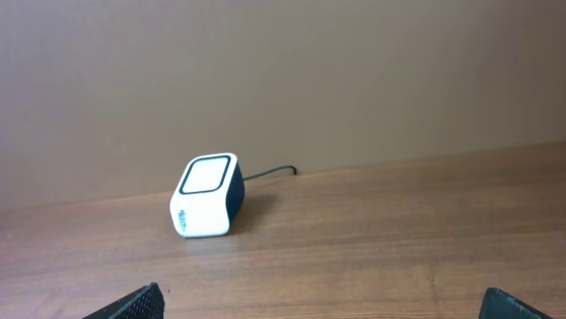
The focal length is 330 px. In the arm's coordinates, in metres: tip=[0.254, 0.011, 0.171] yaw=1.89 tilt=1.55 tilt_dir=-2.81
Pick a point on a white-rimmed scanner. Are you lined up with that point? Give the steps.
White-rimmed scanner: at (210, 191)
Where the gripper would land if lowered vertically: below the picture
Error right in the picture ≈ -0.190 m
Error up in the picture ≈ 0.358 m
Picture right, in the arm's axes = (cos(yaw), sin(yaw)) = (cos(1.89), sin(1.89)) = (-0.314, 0.949)
Picture up, in the arm's axes = (-sin(yaw), cos(yaw)) = (-0.949, -0.314)
Move = error right · picture right + error up · picture up = -0.190 · (-0.314, 0.949) + 0.358 · (-0.949, -0.314) = (-0.280, -0.293) m
Target = tip + move = (0.254, 0.011) + (-0.280, -0.293) = (-0.026, -0.282) m
Length of the move = √((-0.280)² + (-0.293)²) = 0.405 m
Lined up (within 0.02 m)? 0.405 ≥ 0.02, so no
